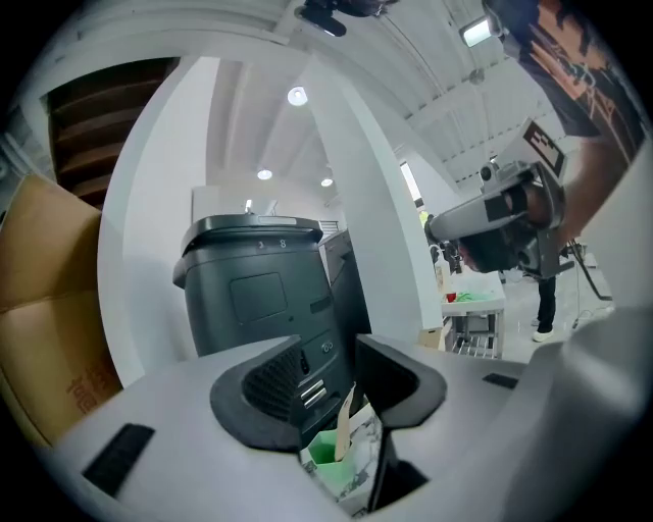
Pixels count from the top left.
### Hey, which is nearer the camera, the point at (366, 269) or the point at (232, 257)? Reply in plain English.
Comparing the point at (366, 269) and the point at (232, 257), the smaller distance from the camera belongs to the point at (232, 257).

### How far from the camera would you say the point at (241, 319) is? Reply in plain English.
The distance between the lens and the point at (241, 319) is 37.7 centimeters.

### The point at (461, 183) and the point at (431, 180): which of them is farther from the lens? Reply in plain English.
Between the point at (461, 183) and the point at (431, 180), the greater distance from the camera belongs to the point at (431, 180).

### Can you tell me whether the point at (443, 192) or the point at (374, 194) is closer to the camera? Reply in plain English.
Of the point at (374, 194) and the point at (443, 192), the one nearer the lens is the point at (374, 194).

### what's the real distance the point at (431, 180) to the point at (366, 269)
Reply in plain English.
In the real scene, the point at (431, 180) and the point at (366, 269) are separated by 504.3 centimeters, point to point.

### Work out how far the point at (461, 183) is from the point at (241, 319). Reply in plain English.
distance from the point at (461, 183) to the point at (241, 319) is roughly 549.2 centimeters

